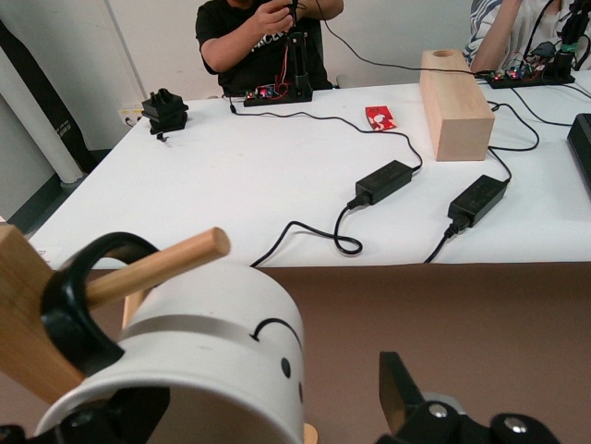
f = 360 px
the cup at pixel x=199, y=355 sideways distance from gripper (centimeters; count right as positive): -2.4
